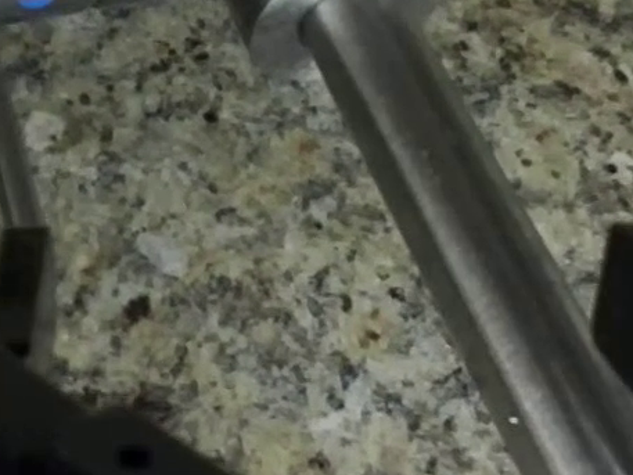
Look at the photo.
Prompt: If you stretched a string from the spot at pixel (197, 364) straight to the spot at pixel (587, 373), how long would it be?
A. 2.3 cm
B. 17.0 cm
C. 8.7 cm
D. 4.4 cm
Response: C

Prompt: How distant is the spot at pixel (355, 108) from the spot at pixel (20, 58)?
A. 43.9 cm
B. 20.8 cm
C. 9.9 cm
Response: C

Prompt: Length of the straight line joining the spot at pixel (281, 17) and the spot at pixel (166, 306)?
A. 7.3 cm
B. 3.8 cm
Response: A

Prompt: Is the camera closer to the spot at pixel (281, 17) than to the spot at pixel (587, 373)?
A. No
B. Yes
Response: A

Prompt: Would the spot at pixel (423, 201) be farther from the viewpoint than the spot at pixel (166, 306)?
A. Yes
B. No
Response: B

